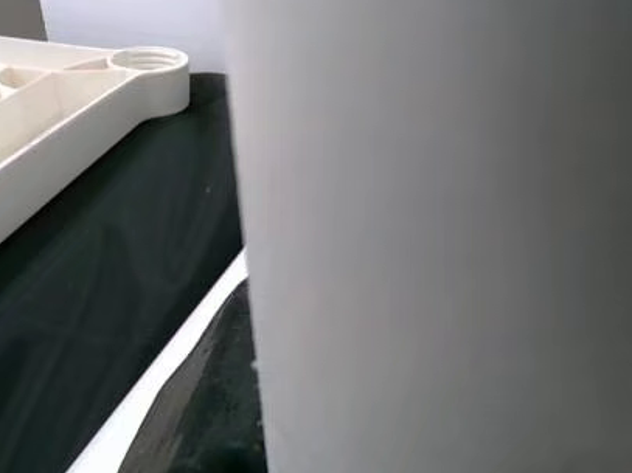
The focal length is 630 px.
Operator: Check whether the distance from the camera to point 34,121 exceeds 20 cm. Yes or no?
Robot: yes
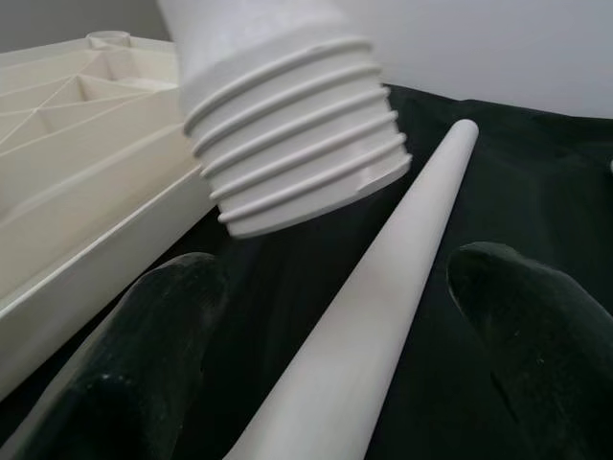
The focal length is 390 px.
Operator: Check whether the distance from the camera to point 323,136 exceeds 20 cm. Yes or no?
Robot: no
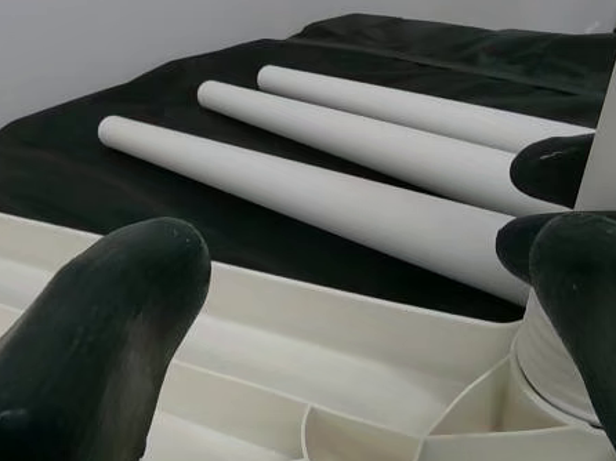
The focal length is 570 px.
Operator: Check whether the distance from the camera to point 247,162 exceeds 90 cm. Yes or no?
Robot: no
